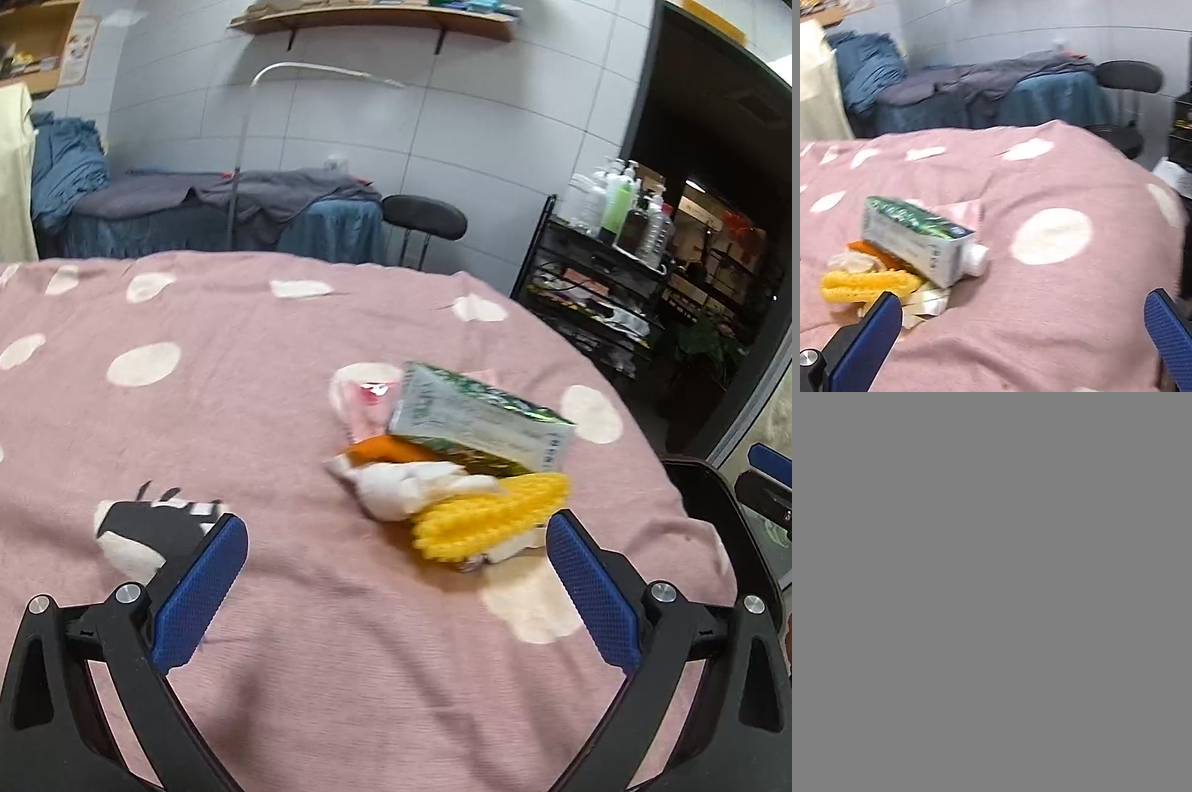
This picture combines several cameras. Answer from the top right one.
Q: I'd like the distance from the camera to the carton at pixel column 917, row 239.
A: 25.6 centimetres from the camera.
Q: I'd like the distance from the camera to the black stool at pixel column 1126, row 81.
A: 113.7 centimetres from the camera.
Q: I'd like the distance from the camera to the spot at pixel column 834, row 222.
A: 38.4 centimetres from the camera.
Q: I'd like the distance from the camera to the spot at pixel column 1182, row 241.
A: 33.2 centimetres from the camera.
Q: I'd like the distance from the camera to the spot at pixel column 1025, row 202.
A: 30.9 centimetres from the camera.
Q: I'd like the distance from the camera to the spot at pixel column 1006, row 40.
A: 173.8 centimetres from the camera.
